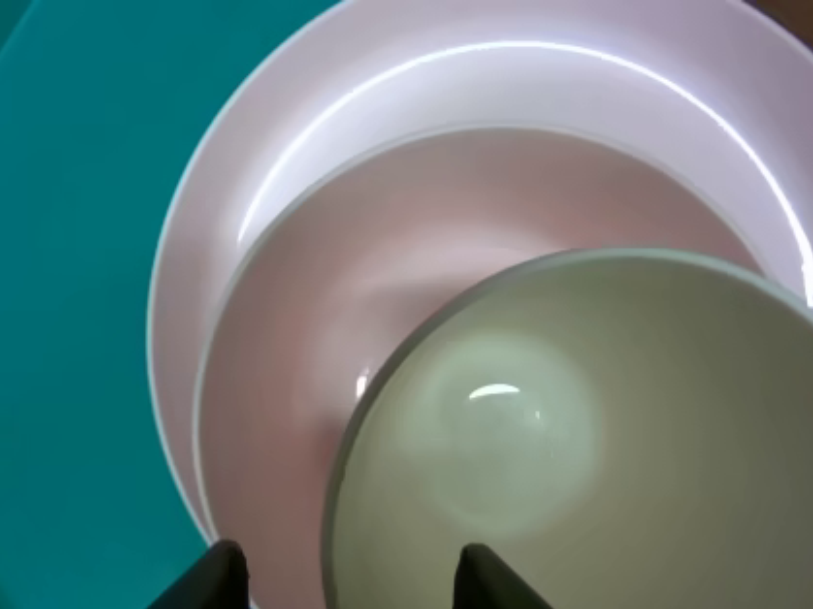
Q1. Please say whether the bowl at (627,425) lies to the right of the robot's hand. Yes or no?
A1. Yes

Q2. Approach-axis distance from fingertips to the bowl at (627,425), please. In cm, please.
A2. 5.1

